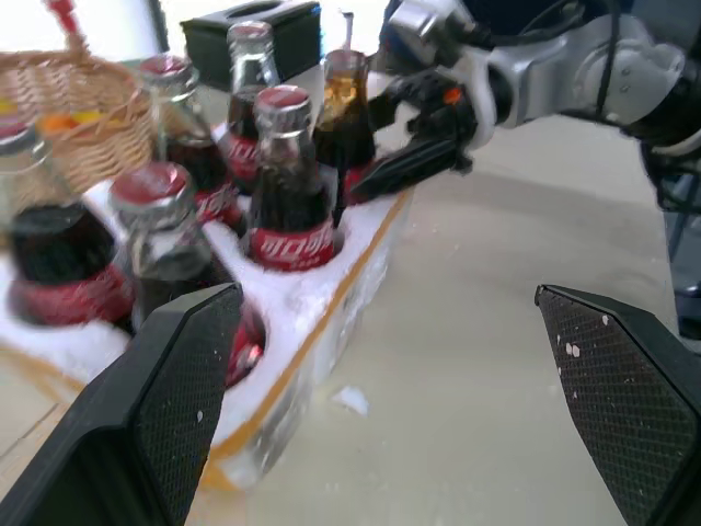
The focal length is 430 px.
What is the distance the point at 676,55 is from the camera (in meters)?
0.28

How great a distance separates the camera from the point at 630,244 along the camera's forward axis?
1.424 feet

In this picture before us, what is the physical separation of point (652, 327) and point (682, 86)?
1.007ft

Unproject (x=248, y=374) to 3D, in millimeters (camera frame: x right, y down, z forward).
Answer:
(-47, 51, 202)

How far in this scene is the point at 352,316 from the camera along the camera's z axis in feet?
0.97

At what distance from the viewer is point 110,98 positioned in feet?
1.50

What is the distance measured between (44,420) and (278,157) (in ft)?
0.73

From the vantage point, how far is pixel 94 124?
1.134ft

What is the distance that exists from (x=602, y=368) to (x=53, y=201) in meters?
0.22

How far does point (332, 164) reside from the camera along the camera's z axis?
0.29 m

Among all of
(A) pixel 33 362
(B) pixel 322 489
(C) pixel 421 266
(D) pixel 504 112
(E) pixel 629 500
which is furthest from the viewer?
(C) pixel 421 266

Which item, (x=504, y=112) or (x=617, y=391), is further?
(x=504, y=112)

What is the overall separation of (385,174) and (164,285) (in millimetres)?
168

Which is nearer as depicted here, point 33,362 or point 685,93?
point 33,362

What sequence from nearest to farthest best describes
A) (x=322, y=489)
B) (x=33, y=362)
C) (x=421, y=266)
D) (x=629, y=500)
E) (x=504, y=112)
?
(x=629, y=500)
(x=33, y=362)
(x=322, y=489)
(x=504, y=112)
(x=421, y=266)

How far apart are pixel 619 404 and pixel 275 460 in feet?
0.74

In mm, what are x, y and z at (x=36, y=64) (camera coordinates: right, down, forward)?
(-318, -205, 433)

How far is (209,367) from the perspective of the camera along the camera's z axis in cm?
8.2

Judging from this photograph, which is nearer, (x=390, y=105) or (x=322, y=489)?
(x=322, y=489)

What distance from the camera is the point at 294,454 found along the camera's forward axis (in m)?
0.26

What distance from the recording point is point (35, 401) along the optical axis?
279 millimetres

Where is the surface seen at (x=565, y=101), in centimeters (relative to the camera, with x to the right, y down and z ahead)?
(15.7, -12.0, 31.1)

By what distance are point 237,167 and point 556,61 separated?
0.24 m
